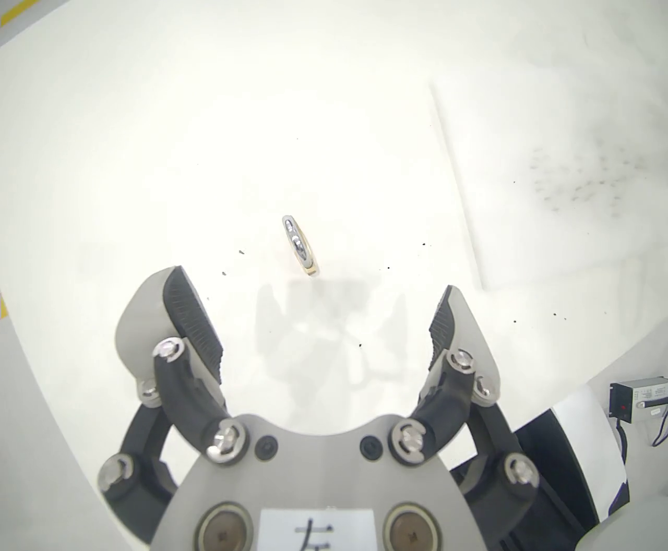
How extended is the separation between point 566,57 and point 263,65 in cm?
30.8

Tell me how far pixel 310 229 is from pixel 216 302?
10.3 cm

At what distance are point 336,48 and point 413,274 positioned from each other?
0.22 metres

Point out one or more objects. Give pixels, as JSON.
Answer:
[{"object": "small brass padlock", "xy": [302, 246]}]

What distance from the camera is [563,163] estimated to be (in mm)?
218

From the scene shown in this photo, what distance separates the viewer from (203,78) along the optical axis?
21.6 cm

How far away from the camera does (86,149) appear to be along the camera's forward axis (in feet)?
0.70

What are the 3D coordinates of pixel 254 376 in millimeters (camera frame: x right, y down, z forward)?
(-61, 87, 214)

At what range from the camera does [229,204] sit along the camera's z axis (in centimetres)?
21.6

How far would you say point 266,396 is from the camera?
0.21 m

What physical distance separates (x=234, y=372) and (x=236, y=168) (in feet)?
0.58

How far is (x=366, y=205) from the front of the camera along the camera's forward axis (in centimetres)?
21.8

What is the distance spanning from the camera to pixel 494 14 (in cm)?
22.4

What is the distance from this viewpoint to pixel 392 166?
0.717 feet

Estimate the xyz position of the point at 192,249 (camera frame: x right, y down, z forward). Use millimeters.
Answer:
(-114, -23, 215)
